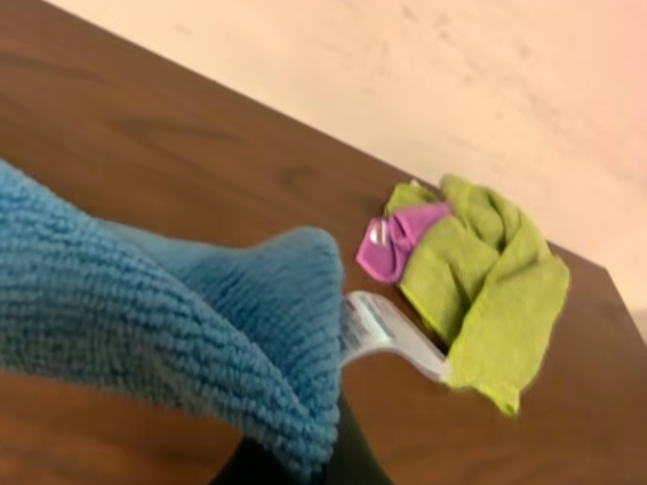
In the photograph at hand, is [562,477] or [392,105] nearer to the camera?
[562,477]

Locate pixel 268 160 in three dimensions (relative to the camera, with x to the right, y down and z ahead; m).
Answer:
(-0.049, -0.073, 0.412)

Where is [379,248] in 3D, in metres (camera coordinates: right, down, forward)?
(0.049, 0.006, 0.413)

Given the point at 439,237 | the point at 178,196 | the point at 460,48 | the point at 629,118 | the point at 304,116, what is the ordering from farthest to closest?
the point at 629,118 → the point at 304,116 → the point at 460,48 → the point at 439,237 → the point at 178,196

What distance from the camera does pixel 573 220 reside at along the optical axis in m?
0.666

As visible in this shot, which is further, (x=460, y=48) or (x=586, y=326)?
(x=586, y=326)

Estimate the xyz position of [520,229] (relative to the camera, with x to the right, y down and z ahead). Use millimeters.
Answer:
(181, -12, 433)

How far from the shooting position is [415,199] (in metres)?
0.480

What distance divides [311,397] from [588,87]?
555mm

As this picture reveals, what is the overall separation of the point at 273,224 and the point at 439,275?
14.7 cm

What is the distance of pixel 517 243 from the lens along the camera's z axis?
0.422 metres

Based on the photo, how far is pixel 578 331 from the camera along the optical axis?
0.547m

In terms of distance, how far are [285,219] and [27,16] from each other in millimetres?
257

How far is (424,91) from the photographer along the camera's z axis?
1.620 ft

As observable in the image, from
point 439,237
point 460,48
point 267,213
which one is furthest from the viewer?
point 460,48

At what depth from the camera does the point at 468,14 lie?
0.439 m

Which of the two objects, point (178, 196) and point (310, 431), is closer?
point (310, 431)

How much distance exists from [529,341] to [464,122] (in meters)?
0.259

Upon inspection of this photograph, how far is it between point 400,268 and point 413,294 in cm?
2.5

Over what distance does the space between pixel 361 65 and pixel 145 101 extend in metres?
0.218

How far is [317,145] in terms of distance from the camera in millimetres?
472

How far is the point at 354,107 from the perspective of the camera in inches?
19.68

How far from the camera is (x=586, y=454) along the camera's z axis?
42.4 cm
